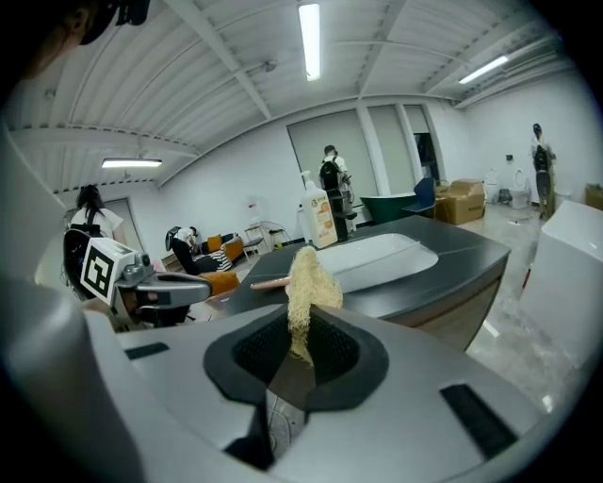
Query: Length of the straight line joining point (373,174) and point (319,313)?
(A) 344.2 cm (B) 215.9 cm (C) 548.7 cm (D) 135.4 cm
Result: A
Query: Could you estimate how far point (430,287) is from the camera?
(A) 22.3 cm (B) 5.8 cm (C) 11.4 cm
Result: A
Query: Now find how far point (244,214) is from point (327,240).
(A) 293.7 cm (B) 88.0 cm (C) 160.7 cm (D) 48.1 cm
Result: A
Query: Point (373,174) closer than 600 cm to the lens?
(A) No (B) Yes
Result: B
